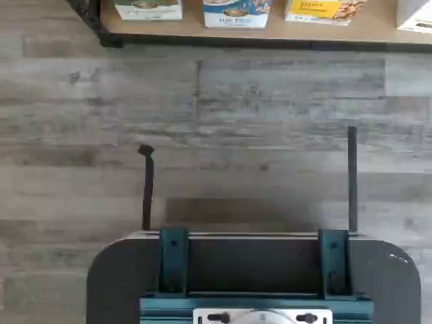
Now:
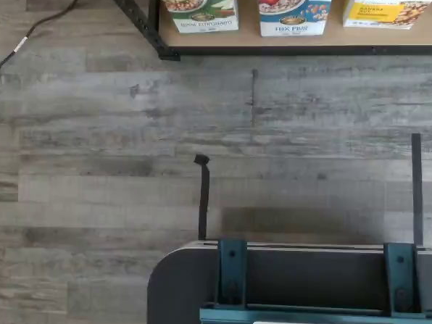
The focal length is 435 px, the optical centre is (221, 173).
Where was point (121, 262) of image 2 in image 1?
[61, 254]
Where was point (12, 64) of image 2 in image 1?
out of view
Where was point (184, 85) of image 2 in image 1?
[127, 73]
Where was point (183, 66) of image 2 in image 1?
[126, 54]
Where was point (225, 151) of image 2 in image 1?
[169, 142]
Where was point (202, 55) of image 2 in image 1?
[146, 43]
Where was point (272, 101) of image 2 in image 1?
[216, 92]
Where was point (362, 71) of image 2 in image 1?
[303, 65]
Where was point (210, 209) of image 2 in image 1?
[154, 199]
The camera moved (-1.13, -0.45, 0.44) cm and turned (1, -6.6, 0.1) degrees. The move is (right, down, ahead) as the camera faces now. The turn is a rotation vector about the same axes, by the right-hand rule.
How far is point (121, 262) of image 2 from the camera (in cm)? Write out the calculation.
Match in image 1: (61, 254)
Lens distortion: small
With the camera's turn undone = (61, 254) rotated by (-1, 6.6, -0.1) degrees = (116, 259)
Shift in x = 116 − 121 = -5 px, too small to triangulate
Depth by eye ≈ 102.0 cm
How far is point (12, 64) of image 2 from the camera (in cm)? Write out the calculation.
Match in image 1: out of view, so can't triangulate
Depth by eye ≈ 107.9 cm
